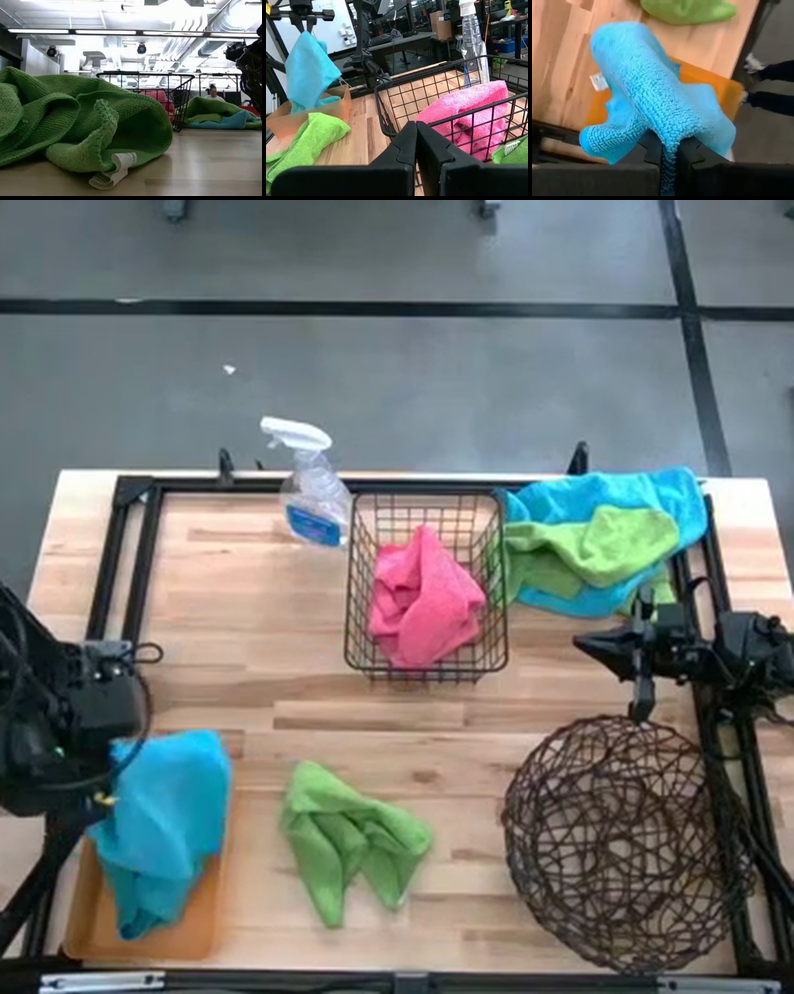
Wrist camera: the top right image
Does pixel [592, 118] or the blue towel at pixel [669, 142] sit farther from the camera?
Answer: pixel [592, 118]
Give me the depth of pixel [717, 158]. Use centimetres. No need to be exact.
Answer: 6
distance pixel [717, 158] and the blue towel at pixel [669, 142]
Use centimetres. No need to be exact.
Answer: 2
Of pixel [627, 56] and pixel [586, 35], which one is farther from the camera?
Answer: pixel [586, 35]
